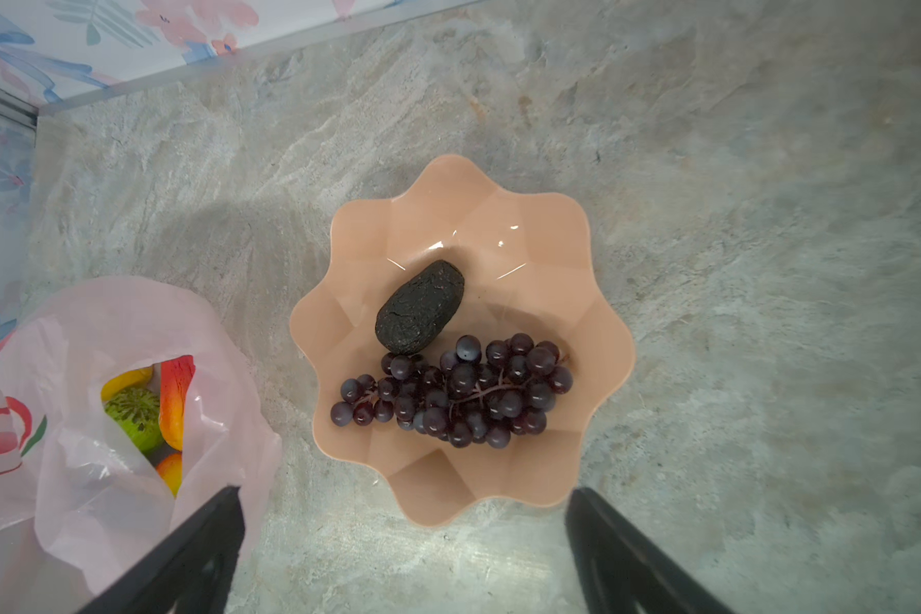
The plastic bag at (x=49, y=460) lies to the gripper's left.
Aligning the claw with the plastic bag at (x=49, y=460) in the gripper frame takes 21.4 centimetres left and 7.7 centimetres down.
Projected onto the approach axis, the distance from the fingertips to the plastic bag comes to 8.1 centimetres.
